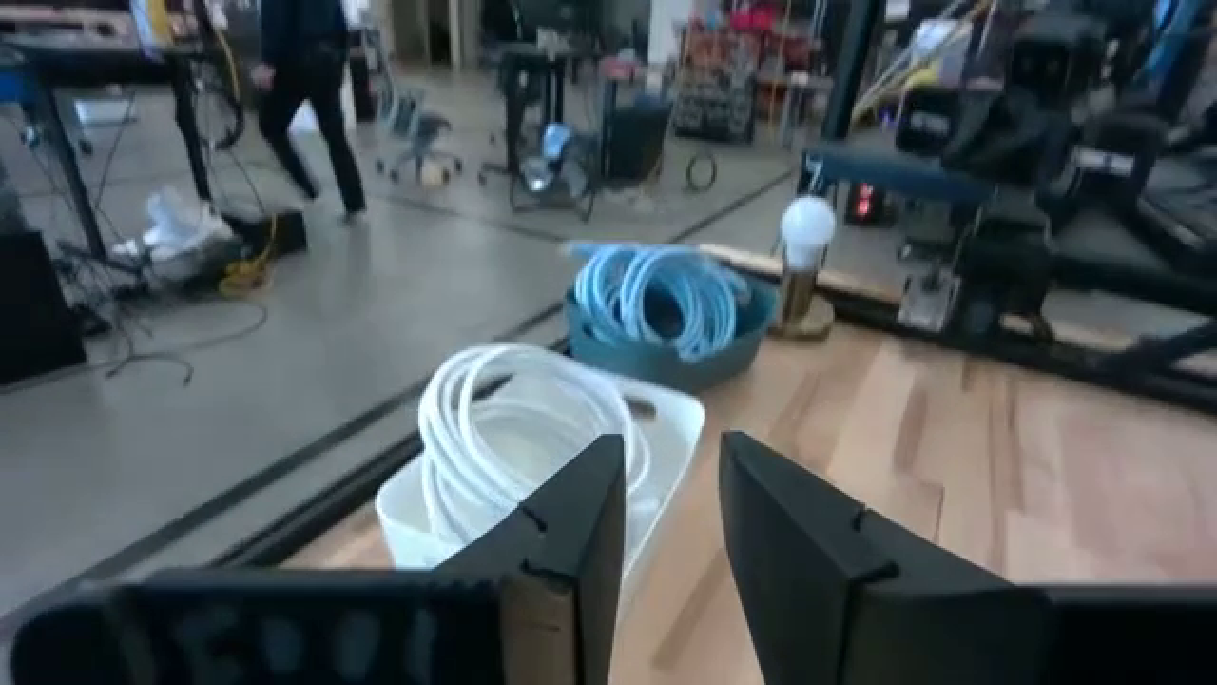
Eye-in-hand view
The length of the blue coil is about 6.0 inches.
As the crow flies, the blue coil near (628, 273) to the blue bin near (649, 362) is 3.3 inches.
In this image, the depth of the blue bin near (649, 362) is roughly 20.7 inches.
